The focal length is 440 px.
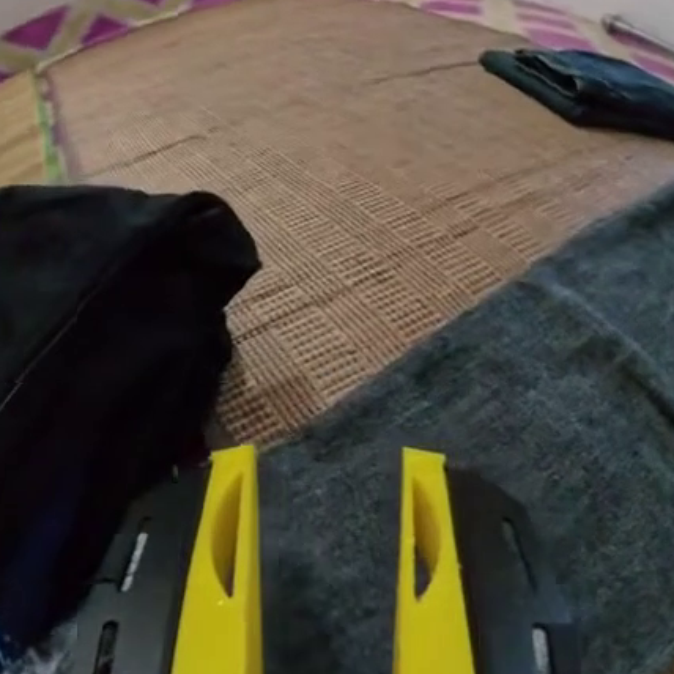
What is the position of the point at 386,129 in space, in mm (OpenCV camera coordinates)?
(53, -229, 471)

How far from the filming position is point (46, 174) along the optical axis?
50.9 centimetres

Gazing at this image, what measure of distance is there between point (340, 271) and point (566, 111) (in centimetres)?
42.3

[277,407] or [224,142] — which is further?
[224,142]

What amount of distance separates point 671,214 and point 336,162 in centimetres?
32.7

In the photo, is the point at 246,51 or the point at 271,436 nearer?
the point at 271,436

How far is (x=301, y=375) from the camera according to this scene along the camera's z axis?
0.846 feet

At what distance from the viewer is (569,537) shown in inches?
6.76

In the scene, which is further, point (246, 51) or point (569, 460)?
point (246, 51)

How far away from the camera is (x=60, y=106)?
2.393ft

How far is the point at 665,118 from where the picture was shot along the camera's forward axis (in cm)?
49.4

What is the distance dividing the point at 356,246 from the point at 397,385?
14.5cm

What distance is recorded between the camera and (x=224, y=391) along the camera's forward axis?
0.827 feet

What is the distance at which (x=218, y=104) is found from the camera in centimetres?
57.1

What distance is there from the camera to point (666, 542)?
16.6cm

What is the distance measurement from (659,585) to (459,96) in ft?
1.891

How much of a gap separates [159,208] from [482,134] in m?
0.389

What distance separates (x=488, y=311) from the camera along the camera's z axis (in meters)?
0.261

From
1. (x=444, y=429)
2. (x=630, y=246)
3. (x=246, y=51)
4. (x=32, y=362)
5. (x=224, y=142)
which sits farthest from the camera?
(x=246, y=51)

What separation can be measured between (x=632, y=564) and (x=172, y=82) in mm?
860

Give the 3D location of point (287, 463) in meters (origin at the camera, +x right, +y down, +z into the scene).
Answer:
(-0.023, 0.058, 0.200)

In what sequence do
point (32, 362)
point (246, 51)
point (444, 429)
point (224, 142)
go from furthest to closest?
point (246, 51)
point (224, 142)
point (444, 429)
point (32, 362)

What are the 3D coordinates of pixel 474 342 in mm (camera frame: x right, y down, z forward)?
(77, 1, 246)
